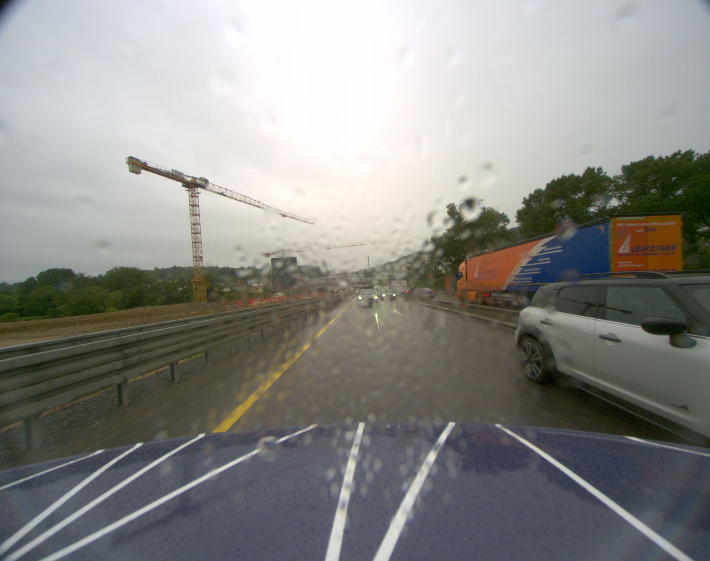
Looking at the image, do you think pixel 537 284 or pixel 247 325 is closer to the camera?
pixel 247 325

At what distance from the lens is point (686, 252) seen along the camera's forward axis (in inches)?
340

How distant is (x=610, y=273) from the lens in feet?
31.4

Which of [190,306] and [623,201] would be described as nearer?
[190,306]

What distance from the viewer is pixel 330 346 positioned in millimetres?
7794

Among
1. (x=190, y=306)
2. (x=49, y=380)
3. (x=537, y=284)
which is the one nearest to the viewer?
(x=49, y=380)

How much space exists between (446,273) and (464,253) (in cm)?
789

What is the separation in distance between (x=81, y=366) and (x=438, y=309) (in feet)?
56.1

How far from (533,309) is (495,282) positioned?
1522 cm

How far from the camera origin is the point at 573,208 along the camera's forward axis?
166 feet

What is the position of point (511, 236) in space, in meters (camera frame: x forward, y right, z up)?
(59.92, 35.72, 9.98)

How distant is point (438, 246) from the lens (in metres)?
69.1

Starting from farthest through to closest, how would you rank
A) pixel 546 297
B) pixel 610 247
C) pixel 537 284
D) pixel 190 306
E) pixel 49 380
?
pixel 190 306, pixel 537 284, pixel 610 247, pixel 546 297, pixel 49 380

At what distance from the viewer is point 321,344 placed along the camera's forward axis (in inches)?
315

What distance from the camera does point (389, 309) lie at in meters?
19.5

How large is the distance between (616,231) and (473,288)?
12.8m

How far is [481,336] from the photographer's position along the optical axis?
8.48 m

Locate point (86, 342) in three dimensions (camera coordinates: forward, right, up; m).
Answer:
(11.54, -11.37, -2.66)

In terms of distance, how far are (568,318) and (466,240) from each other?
71.3 metres

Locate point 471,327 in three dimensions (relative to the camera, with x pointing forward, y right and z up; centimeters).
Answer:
(999, 445, -182)

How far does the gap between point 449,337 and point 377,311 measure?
10.00 m

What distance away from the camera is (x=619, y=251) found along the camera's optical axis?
9208 mm

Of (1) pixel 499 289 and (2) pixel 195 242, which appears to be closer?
(1) pixel 499 289
